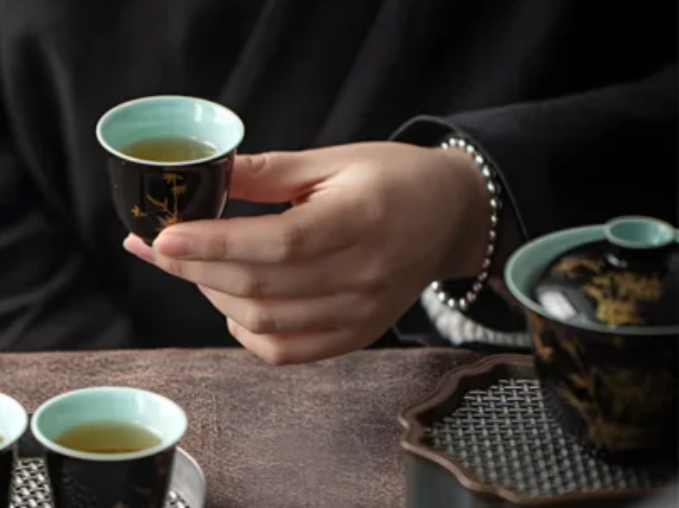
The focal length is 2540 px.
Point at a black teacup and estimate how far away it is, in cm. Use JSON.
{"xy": [108, 459], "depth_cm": 94.0}
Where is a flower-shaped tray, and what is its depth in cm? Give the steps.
Pixel: (507, 468)
Edge pixels: (402, 437), (652, 491)
Span in the image = √((652 − 402)² + (491 − 437)²) = 256 px
Real span ≈ 9.6 cm
Depth = focal length × real span / span in the image = 2540 × 9.6 / 256 = 95.2 cm
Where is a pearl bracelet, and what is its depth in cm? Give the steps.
Pixel: (492, 230)
Edge pixels: (467, 309), (480, 152)
Span in the image = √((480 − 467)² + (309 − 152)²) = 158 px
Real span ≈ 7.4 cm
Depth = focal length × real span / span in the image = 2540 × 7.4 / 158 = 119.0 cm
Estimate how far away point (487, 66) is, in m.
1.279
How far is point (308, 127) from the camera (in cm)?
130.4
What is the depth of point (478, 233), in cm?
117.0
